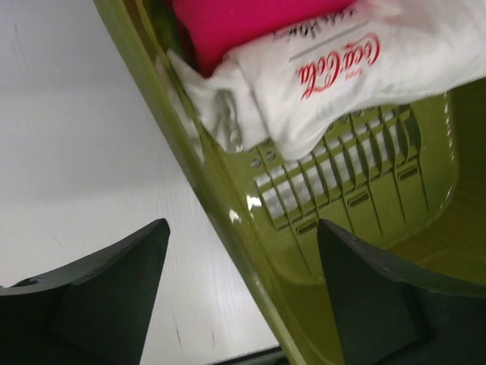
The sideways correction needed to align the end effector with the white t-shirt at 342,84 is 64 millimetres to the right.
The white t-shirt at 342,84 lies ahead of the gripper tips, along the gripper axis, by 93 millimetres.
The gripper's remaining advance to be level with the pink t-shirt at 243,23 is 106 millimetres.
